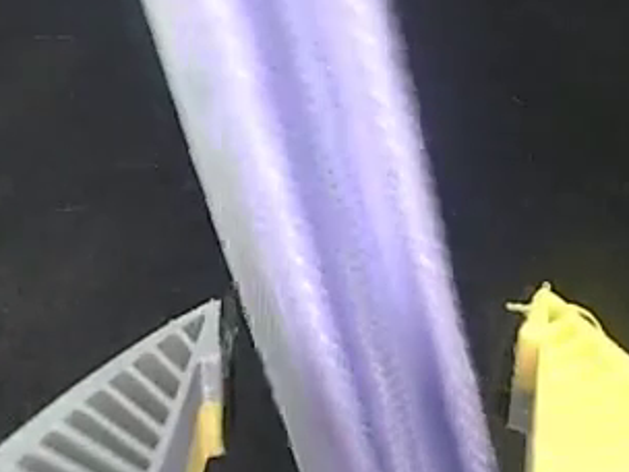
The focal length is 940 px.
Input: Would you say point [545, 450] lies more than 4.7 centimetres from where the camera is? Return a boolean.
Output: true
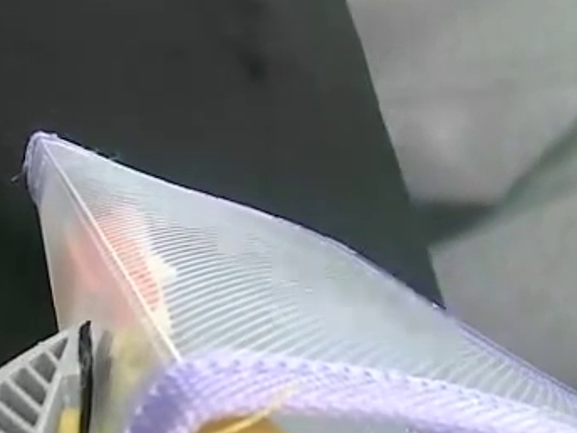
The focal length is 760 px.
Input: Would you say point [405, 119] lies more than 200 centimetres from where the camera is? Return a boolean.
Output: false
